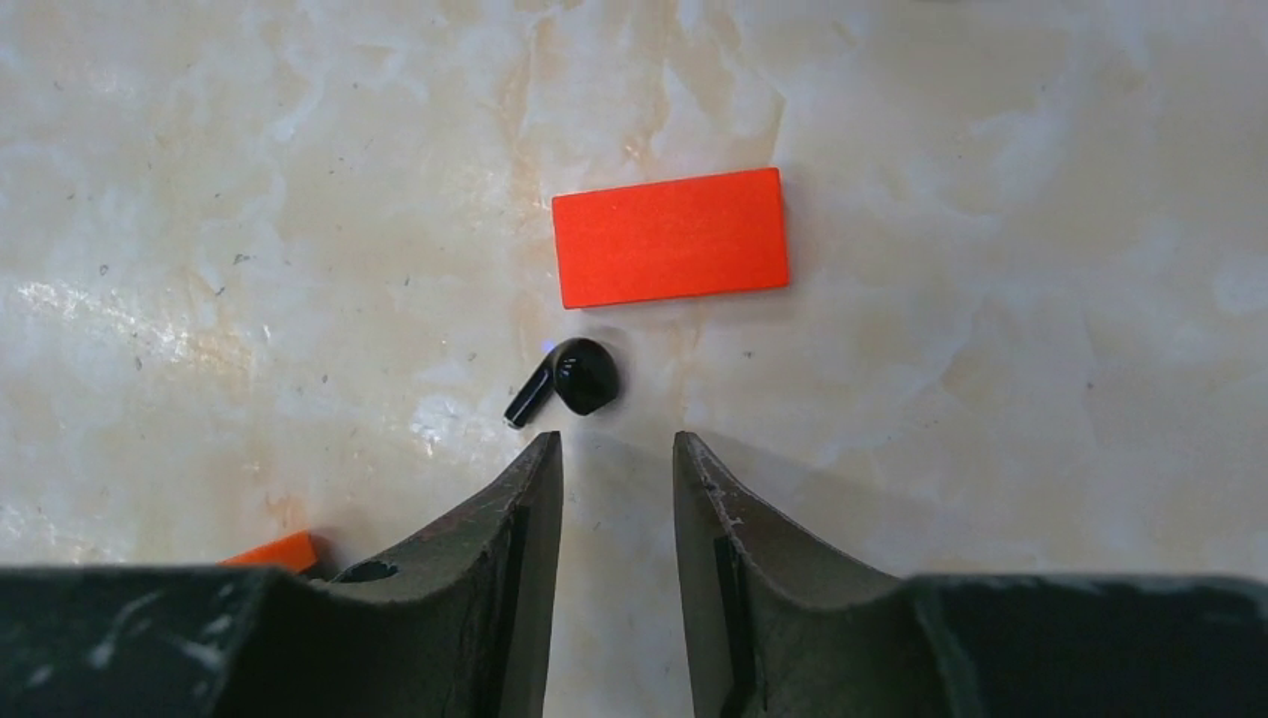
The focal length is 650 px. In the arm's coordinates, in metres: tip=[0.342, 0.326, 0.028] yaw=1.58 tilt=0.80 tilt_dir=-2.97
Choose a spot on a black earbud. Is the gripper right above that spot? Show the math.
Black earbud: at (574, 373)
Going straight down, the gripper lands at: (624, 443)
Offset right in the picture ≈ -0.011 m
Offset up in the picture ≈ 0.018 m
Picture right, in the arm's axes = (cos(yaw), sin(yaw)) = (cos(1.58), sin(1.58)) = (-0.009, 1.000)
Picture up, in the arm's axes = (-sin(yaw), cos(yaw)) = (-1.000, -0.009)
Move = offset right · picture right + offset up · picture up = -0.011 · (-0.009, 1.000) + 0.018 · (-1.000, -0.009) = (-0.018, -0.011) m
Target = tip + move = (0.342, 0.326) + (-0.018, -0.011) = (0.324, 0.315) m
Length of the move = √((-0.018)² + (-0.011)²) = 0.021 m
Lined up (within 0.02 m)? 0.021 ≥ 0.02, so no
